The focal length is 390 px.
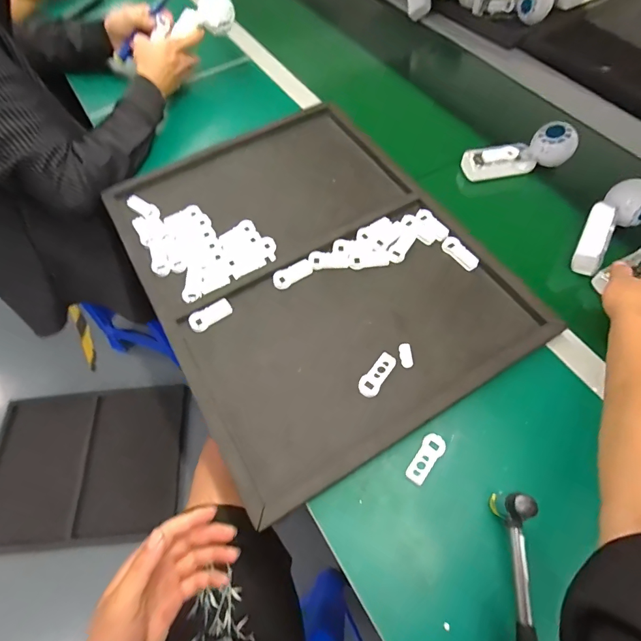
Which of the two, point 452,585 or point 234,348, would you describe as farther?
point 234,348

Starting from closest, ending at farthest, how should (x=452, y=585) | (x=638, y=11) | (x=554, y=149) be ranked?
(x=452, y=585)
(x=554, y=149)
(x=638, y=11)

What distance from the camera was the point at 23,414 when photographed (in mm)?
1122

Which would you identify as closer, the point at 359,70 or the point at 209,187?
the point at 209,187

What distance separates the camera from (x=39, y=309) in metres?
0.77

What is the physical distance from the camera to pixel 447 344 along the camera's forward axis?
480 mm

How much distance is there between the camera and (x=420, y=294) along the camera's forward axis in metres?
0.52

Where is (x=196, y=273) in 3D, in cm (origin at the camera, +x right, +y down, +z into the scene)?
(-17.2, -6.4, 53.9)

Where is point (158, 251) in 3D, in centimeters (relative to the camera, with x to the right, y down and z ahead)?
(-23.1, -9.9, 55.9)

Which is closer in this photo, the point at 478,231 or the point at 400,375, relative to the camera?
the point at 400,375

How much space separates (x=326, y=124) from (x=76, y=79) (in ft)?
1.76

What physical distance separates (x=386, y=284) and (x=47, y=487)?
108.9 cm

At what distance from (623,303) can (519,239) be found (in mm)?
221

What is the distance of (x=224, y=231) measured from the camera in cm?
57.3

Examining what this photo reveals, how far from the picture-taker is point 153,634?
1.105ft

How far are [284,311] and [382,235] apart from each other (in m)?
0.18

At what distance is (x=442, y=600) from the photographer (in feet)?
1.21

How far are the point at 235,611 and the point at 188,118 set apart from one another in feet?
2.69

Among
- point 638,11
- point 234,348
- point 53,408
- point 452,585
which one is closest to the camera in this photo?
point 452,585

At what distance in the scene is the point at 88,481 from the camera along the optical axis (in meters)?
1.10

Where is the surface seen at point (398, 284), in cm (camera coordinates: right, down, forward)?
(10.7, -4.9, 53.2)

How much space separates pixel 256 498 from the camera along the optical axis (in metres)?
0.40

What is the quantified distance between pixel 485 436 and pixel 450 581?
150 millimetres
